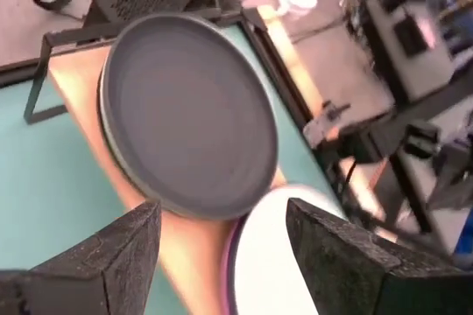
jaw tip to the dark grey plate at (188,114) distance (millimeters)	198
